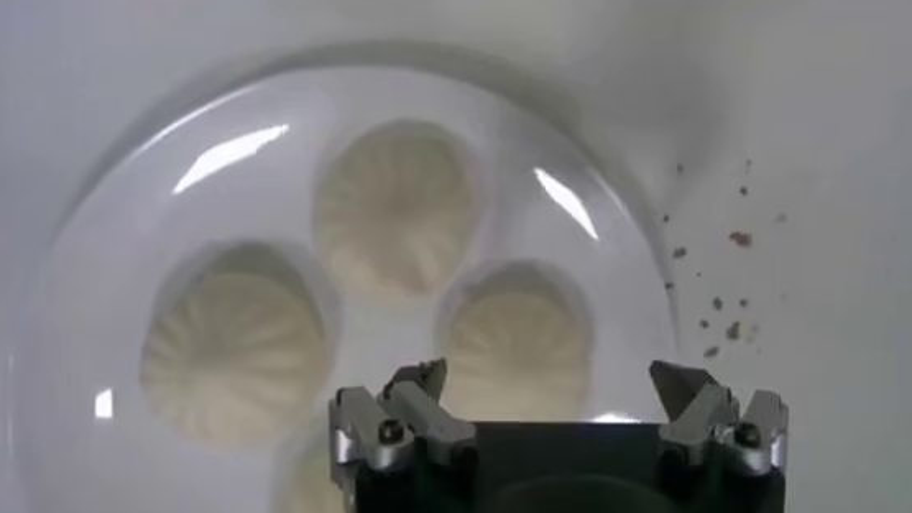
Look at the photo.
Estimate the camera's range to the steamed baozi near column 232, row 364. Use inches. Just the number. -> 10.4
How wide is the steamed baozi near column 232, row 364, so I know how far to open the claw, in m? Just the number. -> 0.082
